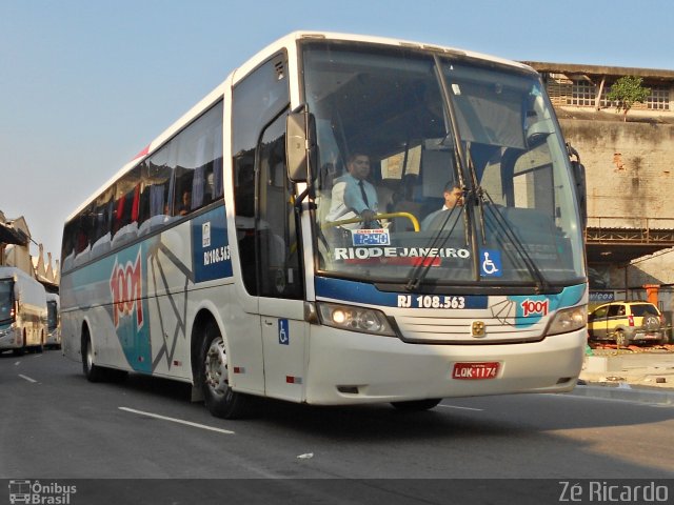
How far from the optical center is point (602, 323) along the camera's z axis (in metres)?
32.9

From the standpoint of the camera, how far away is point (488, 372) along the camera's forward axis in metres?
7.50

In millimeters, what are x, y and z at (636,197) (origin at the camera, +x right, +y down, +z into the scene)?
(14102, -2602, 41781)

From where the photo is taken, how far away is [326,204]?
750 centimetres

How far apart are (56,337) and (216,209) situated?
49.5 metres

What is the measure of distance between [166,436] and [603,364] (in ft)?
38.2

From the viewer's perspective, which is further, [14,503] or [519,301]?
[519,301]

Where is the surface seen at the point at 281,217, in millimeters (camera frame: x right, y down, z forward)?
(-498, -317, 7988)

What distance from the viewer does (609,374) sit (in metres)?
18.5

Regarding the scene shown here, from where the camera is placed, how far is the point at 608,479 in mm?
6105

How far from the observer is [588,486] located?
5.84 m

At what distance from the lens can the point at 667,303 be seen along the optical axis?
35781 mm

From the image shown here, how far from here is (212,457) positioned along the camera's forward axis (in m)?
7.31

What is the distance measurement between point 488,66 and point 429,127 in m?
1.14

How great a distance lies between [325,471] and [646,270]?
1434 inches

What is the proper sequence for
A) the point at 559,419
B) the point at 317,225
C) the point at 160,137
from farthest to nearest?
the point at 160,137 > the point at 559,419 > the point at 317,225

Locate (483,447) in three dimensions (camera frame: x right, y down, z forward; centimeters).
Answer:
(127, 168, 765)

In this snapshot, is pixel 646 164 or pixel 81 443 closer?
pixel 81 443

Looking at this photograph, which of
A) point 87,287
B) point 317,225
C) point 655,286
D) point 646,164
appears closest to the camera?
point 317,225

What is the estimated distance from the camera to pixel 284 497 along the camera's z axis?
5695mm

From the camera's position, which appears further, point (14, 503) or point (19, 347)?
point (19, 347)

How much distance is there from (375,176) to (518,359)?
1.99 m

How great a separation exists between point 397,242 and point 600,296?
1221 inches
